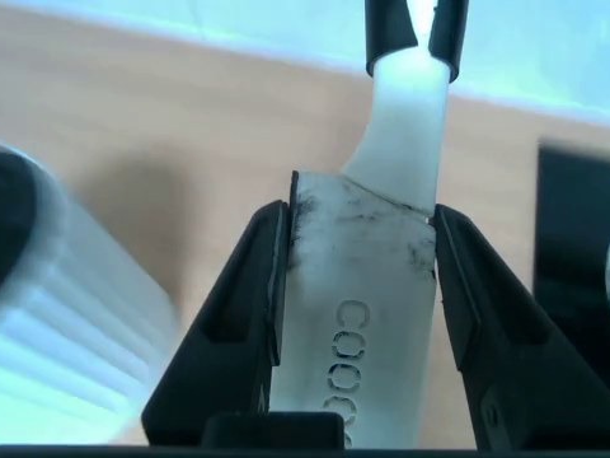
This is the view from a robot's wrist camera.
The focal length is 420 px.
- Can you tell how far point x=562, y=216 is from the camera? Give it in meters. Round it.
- ~0.46m
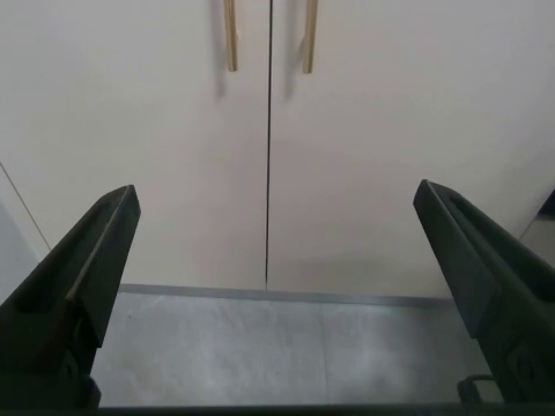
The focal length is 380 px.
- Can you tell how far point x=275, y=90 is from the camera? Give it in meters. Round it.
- ~0.47m
